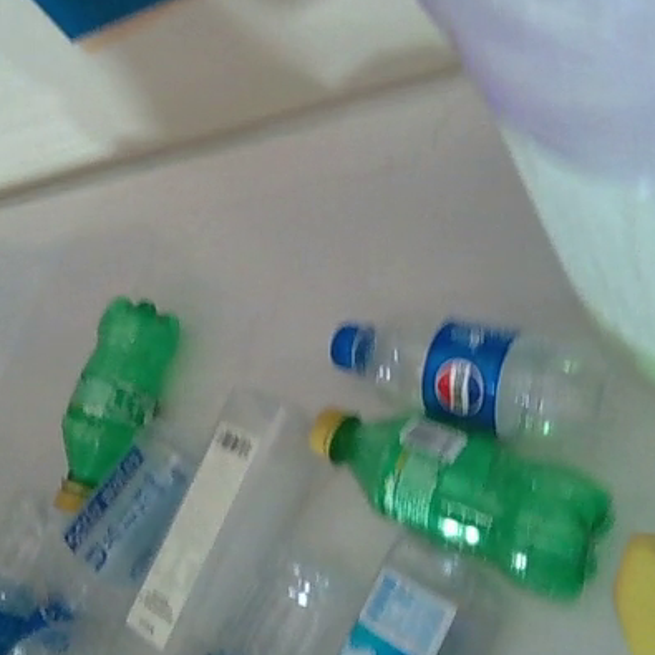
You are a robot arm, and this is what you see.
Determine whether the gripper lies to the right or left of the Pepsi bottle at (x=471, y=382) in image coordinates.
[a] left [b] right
a
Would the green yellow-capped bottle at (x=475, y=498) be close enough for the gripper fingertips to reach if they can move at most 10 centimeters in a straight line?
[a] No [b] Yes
a
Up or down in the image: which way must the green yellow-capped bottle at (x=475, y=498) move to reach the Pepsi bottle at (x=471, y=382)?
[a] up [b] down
a
